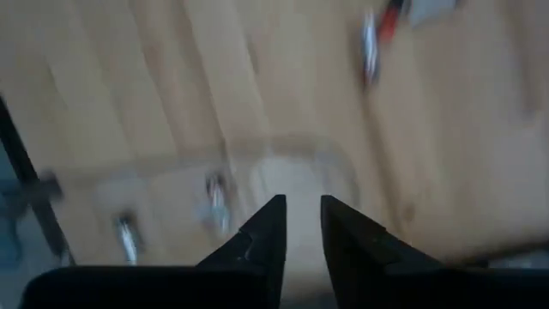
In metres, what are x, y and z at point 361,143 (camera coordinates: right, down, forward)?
(0.077, -0.011, 0.252)

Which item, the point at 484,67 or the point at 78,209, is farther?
the point at 78,209

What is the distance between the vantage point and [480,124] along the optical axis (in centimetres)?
24.3

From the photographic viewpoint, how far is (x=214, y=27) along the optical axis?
24.4 cm

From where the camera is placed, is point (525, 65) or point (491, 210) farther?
point (491, 210)

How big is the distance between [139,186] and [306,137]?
170mm

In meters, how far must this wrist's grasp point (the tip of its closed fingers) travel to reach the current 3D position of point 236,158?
0.161

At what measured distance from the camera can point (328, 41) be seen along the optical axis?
240 millimetres

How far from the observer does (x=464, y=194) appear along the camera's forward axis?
9.97 inches

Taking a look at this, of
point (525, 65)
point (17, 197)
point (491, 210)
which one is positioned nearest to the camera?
point (525, 65)

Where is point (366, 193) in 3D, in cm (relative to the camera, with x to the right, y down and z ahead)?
(8.4, 3.5, 25.9)

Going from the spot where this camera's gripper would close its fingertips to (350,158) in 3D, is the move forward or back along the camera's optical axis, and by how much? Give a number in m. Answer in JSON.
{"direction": "forward", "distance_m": 0.146}

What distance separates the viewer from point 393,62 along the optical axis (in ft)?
0.785

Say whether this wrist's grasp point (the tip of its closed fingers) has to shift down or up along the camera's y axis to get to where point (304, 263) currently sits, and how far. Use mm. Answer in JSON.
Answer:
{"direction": "down", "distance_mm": 87}

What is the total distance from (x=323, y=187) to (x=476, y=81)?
0.159m

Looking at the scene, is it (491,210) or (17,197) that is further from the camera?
(17,197)

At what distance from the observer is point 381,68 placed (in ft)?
0.791

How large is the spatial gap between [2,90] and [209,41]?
0.210 meters

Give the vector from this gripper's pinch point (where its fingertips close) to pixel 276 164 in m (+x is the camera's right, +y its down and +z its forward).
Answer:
(-0.010, -0.011, 0.151)

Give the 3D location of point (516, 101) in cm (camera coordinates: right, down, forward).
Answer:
(20.6, -4.7, 23.8)

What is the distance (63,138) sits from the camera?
0.271 m

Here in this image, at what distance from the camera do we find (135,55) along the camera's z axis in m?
0.253

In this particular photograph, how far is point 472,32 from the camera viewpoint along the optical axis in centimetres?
23.1

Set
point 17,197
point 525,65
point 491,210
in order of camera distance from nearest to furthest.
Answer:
point 525,65
point 491,210
point 17,197

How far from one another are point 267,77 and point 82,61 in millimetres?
173

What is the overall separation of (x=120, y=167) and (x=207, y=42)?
147mm
